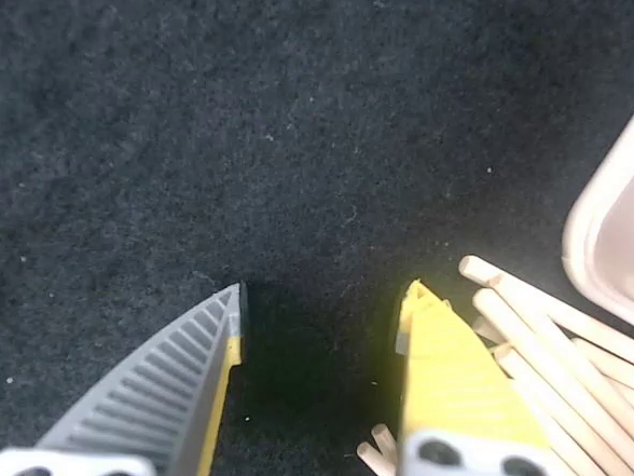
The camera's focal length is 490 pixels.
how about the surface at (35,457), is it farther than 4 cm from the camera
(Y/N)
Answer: Y
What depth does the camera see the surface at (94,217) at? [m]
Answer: 0.110 m
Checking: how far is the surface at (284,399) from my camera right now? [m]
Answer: 0.127 m
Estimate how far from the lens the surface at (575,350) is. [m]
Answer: 0.122 m
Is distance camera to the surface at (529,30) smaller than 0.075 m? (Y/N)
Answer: N
